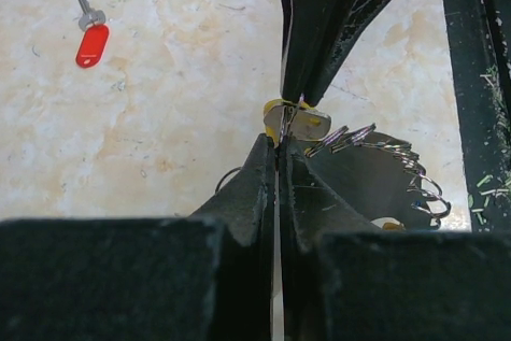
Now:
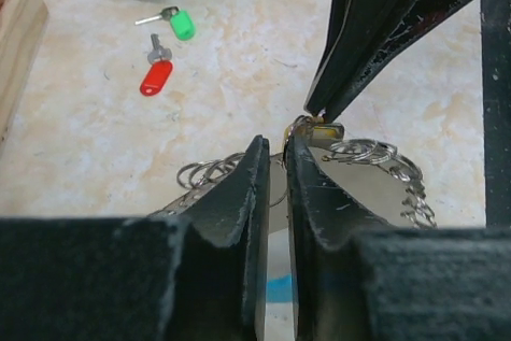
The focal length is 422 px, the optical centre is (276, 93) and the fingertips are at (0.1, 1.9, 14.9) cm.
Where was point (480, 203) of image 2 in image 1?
[453, 125]
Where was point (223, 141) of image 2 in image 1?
[178, 104]
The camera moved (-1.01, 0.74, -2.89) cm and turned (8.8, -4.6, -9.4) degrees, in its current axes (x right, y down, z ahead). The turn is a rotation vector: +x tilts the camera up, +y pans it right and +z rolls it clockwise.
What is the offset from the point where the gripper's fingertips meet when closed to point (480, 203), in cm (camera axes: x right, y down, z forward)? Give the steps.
In image 1: (453, 125)
Lens distortion: small, but the point shifts too little to triangulate reliably
Depth by eye ≈ 30.9 cm
Right of the camera ≈ 15.1 cm
Down from the camera ≈ 8.2 cm
Offset = (right, down, depth) - fingertips = (15.1, 8.2, 30.9) - (0.1, 1.9, 14.9) = (15.0, 6.3, 16.0) cm
Between the fingers? no
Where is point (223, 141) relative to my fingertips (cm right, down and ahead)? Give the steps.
In image 1: (178, 104)
Lens distortion: small
Corrected for the turn = (178, 104) rotated by (-8.8, 4.6, 9.4) degrees = (206, 155)
Parallax in x = 206 - 223 = -17 px
Pixels from centre = 206 - 276 = -70 px
Depth = (focal length * move right - pixels from centre * move ahead) / parallax = (422 * (-1.01) - (-70) * (-2.89)) / (-17) = (-426.22 - 202.3) / (-17) = -628.52 / (-17) = 37.0 cm
Right of the camera = (x - centre x) * depth / focal length = (223 - 276) * 37.0 / 422 = -4.6 cm
Down from the camera = (y - centre y) * depth / focal length = (141 - 93) * 37.0 / 422 = 4.2 cm
Offset = (right, down, depth) - fingertips = (-4.6, 4.2, 37.0) - (0.1, 1.9, 14.9) = (-4.7, 2.3, 22.1) cm
Between the fingers? no
